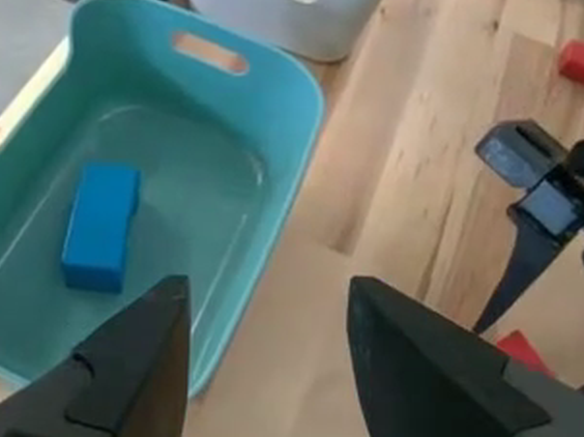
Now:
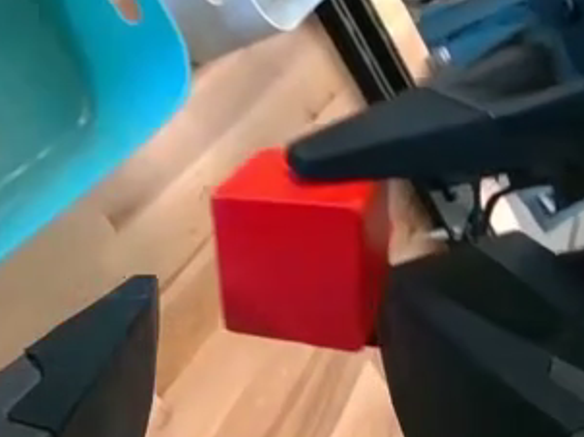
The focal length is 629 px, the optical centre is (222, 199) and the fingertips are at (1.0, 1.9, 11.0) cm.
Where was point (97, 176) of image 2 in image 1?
[282, 215]
